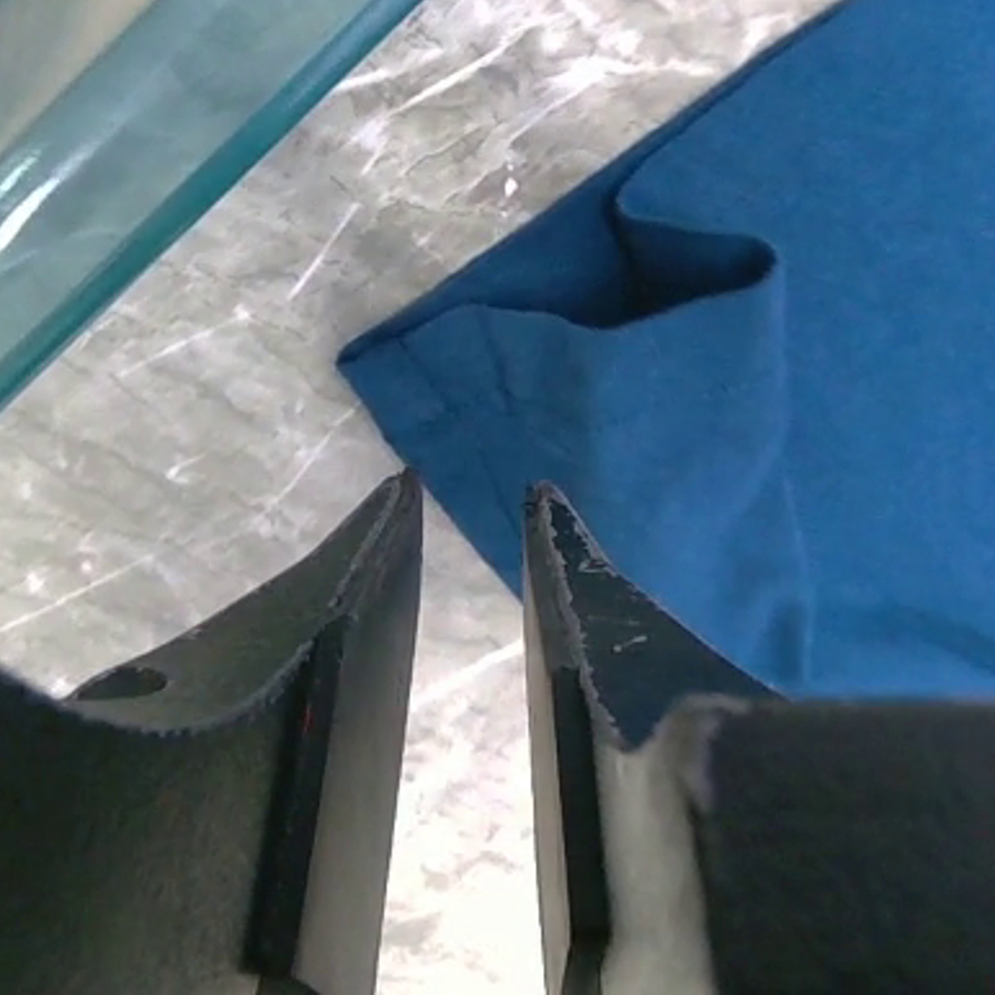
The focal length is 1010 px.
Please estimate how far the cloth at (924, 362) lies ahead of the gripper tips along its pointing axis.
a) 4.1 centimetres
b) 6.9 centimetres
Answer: b)
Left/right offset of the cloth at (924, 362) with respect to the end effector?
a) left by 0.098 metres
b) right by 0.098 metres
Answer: b)
